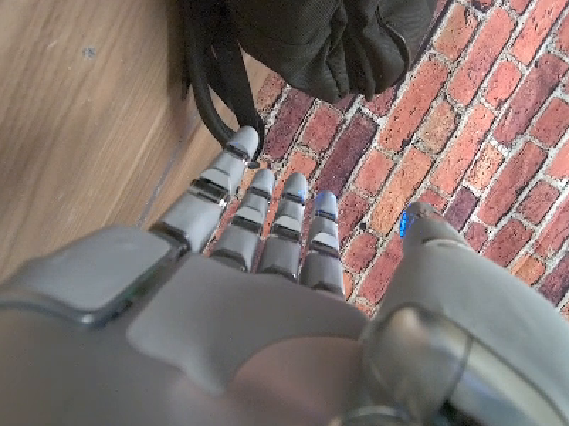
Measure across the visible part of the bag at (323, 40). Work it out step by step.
True span ≈ 21.9 cm
Opposite edges: (185, 40), (422, 40)
Span in pixels = 422 − 185 = 237 px
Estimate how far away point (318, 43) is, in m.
0.229
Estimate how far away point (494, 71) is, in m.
0.638
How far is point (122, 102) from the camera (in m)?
0.246
